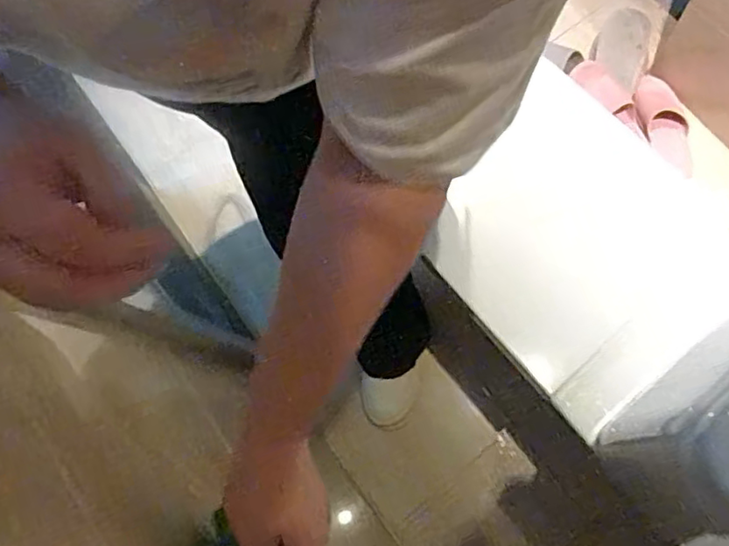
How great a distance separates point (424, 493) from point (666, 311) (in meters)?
0.60

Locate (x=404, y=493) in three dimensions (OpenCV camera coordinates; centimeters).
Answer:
(8.1, 40.7, 118.3)

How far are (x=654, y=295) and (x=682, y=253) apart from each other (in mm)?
67

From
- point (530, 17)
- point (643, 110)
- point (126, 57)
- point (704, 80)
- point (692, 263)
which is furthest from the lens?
point (643, 110)

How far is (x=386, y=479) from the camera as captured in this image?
3.934ft

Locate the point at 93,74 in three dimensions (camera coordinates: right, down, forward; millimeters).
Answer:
(-137, -102, 326)

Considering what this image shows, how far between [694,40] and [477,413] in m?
0.82

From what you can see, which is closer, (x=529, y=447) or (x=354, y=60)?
(x=354, y=60)

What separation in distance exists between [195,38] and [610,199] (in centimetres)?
67.7

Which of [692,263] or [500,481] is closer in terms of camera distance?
[692,263]

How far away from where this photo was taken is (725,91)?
1029mm

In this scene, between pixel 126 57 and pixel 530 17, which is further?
pixel 126 57

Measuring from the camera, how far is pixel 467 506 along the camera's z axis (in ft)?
3.74

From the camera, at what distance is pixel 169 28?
0.28 metres

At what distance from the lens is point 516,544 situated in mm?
1080

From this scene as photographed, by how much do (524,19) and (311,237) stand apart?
21.2cm

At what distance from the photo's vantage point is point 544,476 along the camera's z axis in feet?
3.51

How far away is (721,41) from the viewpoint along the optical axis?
97.7 cm

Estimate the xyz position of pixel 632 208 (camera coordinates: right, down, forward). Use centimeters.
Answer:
(37.0, -8.9, 80.3)

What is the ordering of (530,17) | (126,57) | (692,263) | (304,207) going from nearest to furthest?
1. (530,17)
2. (126,57)
3. (304,207)
4. (692,263)

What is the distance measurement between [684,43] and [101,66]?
3.788 feet

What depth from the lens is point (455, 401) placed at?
1.20m

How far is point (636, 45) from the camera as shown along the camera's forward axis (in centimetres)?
115.4
